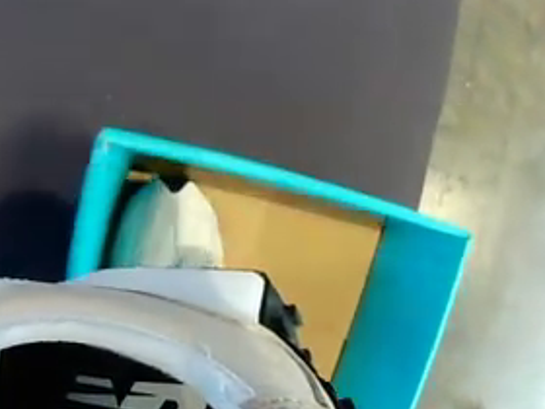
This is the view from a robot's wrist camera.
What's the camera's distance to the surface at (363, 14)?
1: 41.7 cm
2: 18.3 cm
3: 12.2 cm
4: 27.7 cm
1: 41.7 cm
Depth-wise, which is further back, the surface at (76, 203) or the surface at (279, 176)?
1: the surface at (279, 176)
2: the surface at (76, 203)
2: the surface at (76, 203)
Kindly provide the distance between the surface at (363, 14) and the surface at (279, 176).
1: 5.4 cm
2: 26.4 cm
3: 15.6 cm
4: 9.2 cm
2: 26.4 cm
